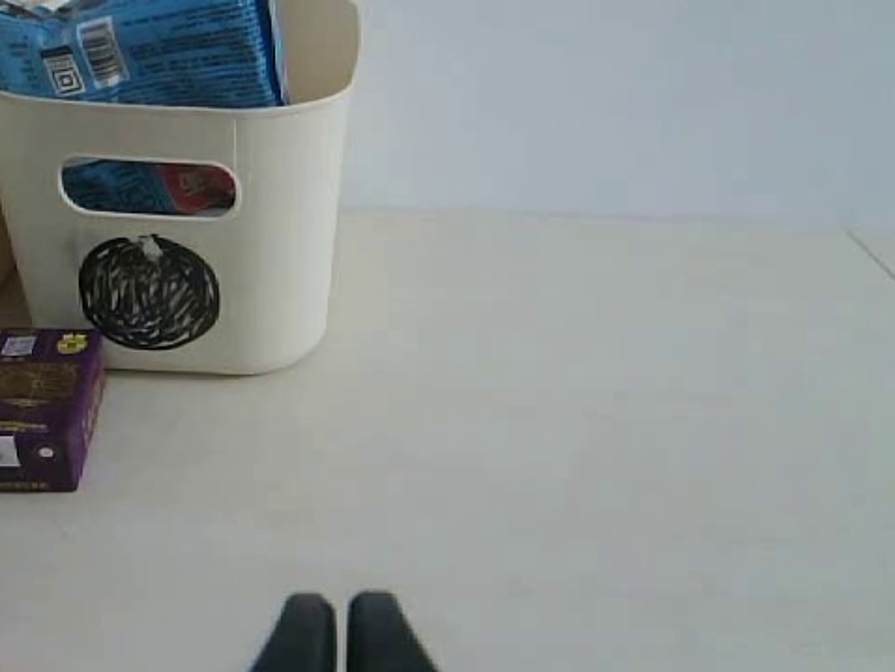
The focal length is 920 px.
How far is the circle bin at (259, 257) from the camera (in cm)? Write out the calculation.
Physical size ≈ 15.6 cm
Edge pixels: (11, 236), (339, 174)
Size in pixels = sqrt((339 - 11)^2 + (236 - 174)^2) = 334 px
Depth = focal length * physical size / size in pixels = 920 * 15.6 / 334 = 43.0 cm
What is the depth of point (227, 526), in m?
0.384
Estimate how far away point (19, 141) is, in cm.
39.9
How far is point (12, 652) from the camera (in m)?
0.328
